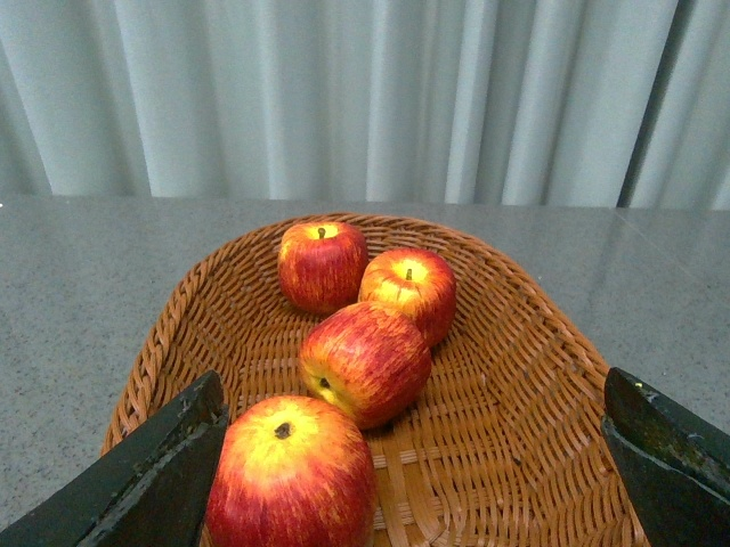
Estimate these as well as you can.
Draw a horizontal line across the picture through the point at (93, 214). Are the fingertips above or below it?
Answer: Below.
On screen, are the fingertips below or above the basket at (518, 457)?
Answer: Above.
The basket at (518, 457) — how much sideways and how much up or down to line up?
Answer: Right by 75 mm and down by 138 mm.
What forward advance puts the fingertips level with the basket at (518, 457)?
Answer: Approx. 88 mm.
